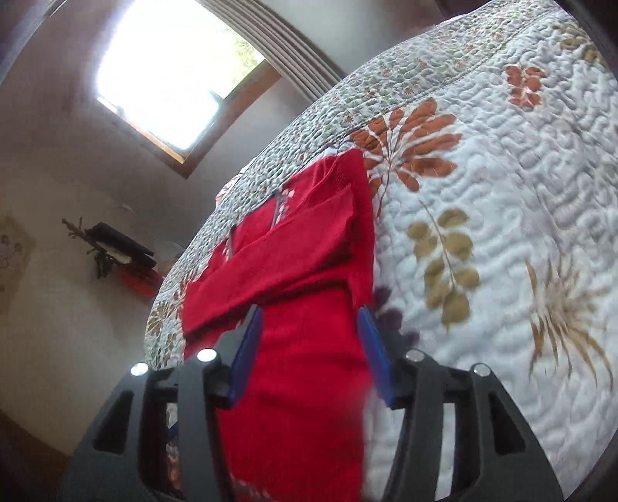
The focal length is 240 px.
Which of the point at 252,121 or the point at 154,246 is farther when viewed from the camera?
the point at 154,246

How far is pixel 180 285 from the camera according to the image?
59.6 cm

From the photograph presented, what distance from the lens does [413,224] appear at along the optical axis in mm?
187

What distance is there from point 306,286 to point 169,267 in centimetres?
268.2

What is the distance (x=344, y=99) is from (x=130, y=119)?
95.30 inches

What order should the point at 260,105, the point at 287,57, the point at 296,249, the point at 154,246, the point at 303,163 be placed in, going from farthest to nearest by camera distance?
the point at 154,246 > the point at 260,105 > the point at 287,57 > the point at 303,163 > the point at 296,249

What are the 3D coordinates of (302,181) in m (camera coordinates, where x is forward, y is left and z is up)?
(0.320, 0.012, 0.101)

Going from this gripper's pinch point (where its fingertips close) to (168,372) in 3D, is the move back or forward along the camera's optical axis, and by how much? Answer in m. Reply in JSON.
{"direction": "back", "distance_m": 0.062}

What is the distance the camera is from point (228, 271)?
0.38m

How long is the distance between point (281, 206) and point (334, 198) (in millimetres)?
116

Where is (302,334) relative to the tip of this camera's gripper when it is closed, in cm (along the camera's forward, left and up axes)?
(8.2, 0.9, -3.8)

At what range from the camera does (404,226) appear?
193 mm

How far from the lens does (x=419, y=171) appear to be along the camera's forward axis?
7.95 inches

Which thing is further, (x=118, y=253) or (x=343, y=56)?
(x=118, y=253)

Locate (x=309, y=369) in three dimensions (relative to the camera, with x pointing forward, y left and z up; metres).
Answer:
(0.184, 0.001, -0.098)

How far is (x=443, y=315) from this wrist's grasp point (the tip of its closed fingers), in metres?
0.09

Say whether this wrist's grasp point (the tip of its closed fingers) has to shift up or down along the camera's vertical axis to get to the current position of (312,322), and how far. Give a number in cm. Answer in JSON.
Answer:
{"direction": "down", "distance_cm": 2.5}

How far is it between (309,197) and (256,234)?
0.12m

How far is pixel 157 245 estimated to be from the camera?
7.852 ft

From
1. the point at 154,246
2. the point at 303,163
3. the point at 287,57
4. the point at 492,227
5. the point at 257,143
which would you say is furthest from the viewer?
the point at 154,246

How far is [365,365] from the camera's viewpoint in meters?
0.15

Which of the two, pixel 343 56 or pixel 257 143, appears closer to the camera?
pixel 343 56

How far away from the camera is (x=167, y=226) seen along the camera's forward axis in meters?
2.47

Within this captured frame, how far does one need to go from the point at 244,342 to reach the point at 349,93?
374 millimetres

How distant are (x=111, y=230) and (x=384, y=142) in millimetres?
2288

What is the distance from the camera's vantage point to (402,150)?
22.5 cm

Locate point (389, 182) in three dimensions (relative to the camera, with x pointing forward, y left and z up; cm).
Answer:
(22.8, -8.1, 7.4)
